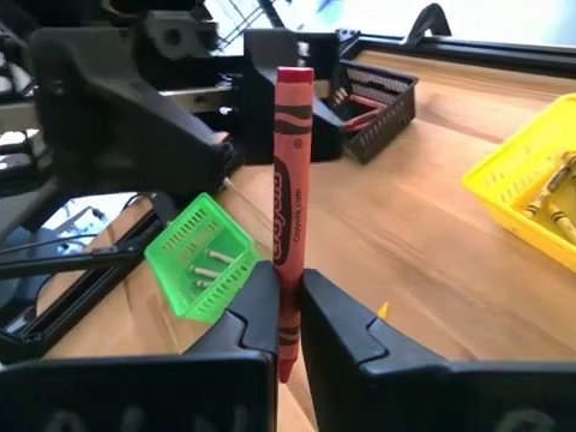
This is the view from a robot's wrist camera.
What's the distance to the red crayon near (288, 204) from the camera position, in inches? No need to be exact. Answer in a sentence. The camera is separated from the red crayon near (288, 204) by 4 inches.
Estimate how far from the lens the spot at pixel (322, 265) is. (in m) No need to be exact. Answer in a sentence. From the lens, the spot at pixel (322, 265) is about 0.42 metres away.
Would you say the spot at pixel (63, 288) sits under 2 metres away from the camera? Yes
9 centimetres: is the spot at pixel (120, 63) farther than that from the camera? Yes
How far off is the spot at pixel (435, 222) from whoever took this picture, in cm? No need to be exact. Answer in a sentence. Relative to the camera, the spot at pixel (435, 222) sits at a depth of 38 centimetres.
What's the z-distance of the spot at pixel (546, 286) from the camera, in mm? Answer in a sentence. The depth of the spot at pixel (546, 286) is 303 millimetres.
